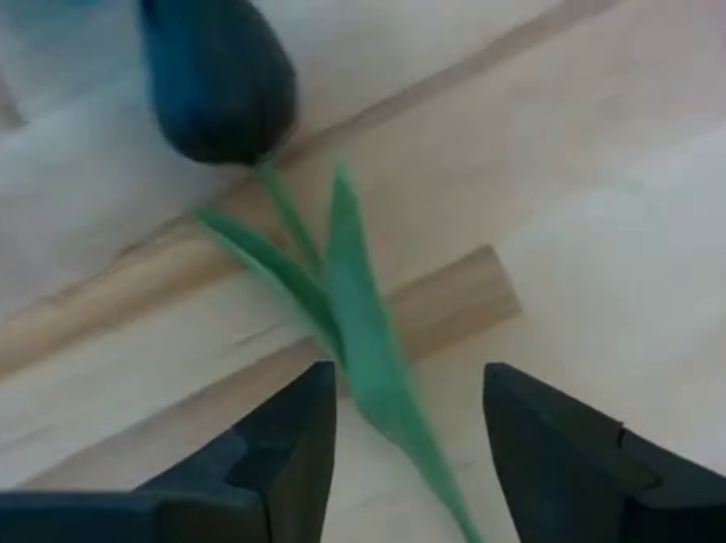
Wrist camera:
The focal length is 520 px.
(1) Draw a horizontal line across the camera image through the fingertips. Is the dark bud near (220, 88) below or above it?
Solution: above
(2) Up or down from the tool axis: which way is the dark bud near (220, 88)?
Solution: up
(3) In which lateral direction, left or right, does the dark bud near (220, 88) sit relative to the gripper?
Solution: left
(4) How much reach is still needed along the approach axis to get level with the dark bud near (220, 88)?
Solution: 0.03 meters
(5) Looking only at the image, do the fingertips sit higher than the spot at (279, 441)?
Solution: yes
